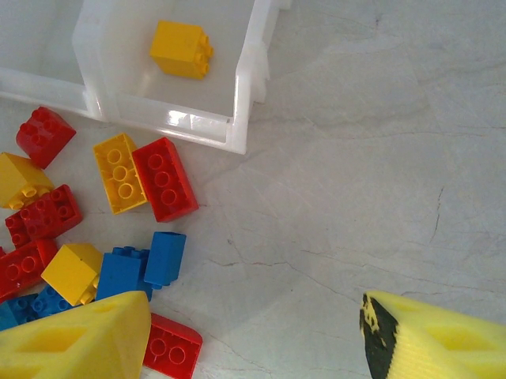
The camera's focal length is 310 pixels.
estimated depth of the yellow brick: 250 millimeters
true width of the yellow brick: 50 millimeters
